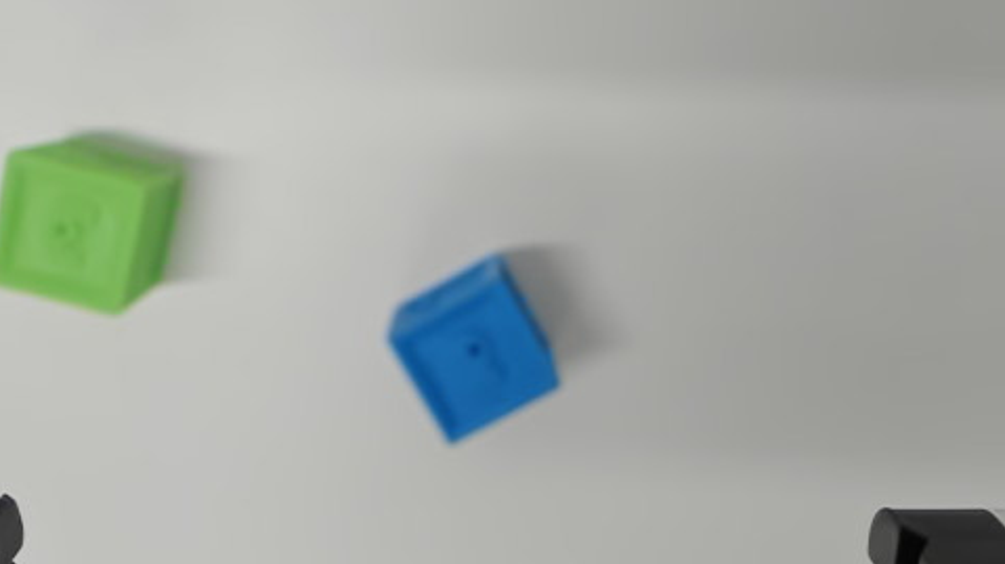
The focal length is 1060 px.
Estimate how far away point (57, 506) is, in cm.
49.8
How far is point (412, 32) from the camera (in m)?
0.454
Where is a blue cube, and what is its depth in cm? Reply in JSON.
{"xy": [475, 346], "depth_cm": 42.8}
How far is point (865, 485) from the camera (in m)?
0.484
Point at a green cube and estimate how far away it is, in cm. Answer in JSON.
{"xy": [80, 225], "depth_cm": 42.5}
